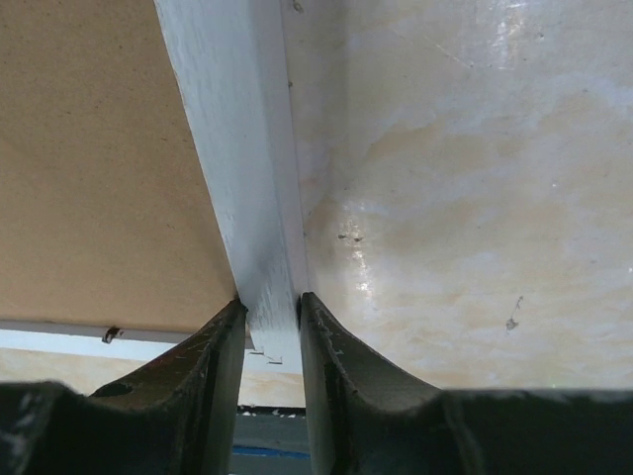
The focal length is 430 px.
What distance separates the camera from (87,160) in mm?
116

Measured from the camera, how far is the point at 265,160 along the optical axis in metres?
0.104

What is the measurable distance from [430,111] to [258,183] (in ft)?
0.150

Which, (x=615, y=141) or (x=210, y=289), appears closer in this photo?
(x=615, y=141)

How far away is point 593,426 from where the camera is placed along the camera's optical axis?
33 mm

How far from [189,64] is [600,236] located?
0.409ft

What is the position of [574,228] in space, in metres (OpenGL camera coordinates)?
(0.075, 0.003, -0.131)

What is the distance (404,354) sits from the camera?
0.195m

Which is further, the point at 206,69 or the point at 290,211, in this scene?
the point at 290,211

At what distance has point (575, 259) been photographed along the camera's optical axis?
0.141m

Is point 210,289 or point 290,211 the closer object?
point 290,211

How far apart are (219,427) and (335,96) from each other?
83 mm

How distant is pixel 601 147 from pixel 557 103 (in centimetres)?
1.9

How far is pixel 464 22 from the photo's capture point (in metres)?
0.092

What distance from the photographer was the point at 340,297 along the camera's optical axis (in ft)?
0.549

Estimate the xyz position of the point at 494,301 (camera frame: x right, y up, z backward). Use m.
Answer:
(0.064, -0.023, -0.161)

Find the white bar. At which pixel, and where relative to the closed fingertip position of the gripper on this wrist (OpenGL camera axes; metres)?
(230, 148), offset (-0.004, 0.043, 0.046)

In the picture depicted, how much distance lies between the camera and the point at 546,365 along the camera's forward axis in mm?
190
